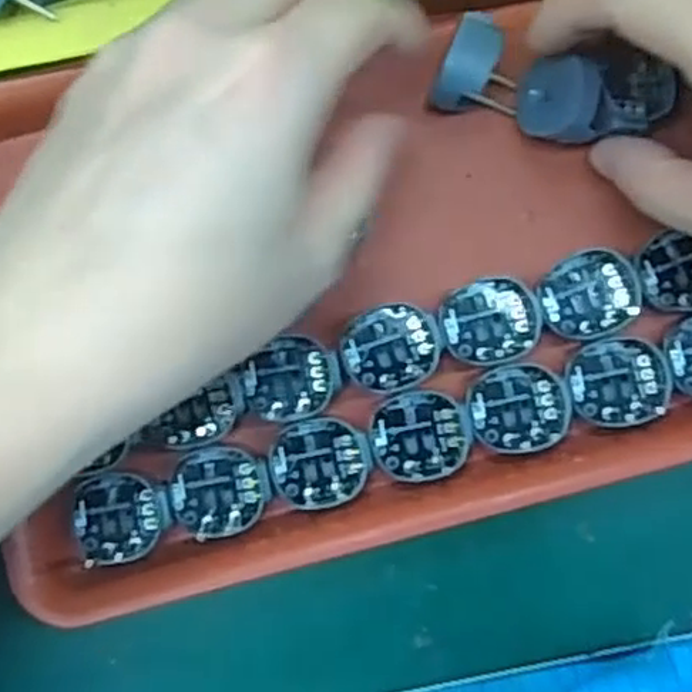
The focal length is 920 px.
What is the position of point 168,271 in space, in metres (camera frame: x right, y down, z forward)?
(-0.036, -0.015, 0.186)

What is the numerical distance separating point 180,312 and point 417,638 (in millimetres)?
141

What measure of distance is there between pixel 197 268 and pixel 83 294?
0.02 metres

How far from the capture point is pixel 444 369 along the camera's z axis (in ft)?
0.92

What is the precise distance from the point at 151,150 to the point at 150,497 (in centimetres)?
12.1

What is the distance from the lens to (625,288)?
10.89 inches

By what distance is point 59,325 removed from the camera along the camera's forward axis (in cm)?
18.0

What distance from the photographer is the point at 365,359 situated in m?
0.27

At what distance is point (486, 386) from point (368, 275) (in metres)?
0.05

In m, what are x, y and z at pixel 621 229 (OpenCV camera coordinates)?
(0.082, -0.035, 0.280)

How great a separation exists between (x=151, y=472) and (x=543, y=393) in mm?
116

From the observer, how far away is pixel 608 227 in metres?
0.28

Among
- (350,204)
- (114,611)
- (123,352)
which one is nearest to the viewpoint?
(123,352)

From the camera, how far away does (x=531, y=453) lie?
0.896 feet

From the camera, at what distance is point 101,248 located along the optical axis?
0.597 ft

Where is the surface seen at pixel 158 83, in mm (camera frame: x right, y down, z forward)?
(-39, -54, 184)

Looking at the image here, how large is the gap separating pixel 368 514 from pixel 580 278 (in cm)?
9.2

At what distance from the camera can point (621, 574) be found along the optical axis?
28.5 cm

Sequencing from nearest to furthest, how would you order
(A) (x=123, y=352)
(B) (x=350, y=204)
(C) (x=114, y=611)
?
(A) (x=123, y=352), (B) (x=350, y=204), (C) (x=114, y=611)

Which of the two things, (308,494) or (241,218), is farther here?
(308,494)

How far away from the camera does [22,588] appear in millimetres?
256

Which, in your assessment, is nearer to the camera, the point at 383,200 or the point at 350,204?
the point at 350,204

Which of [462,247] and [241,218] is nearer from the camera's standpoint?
[241,218]
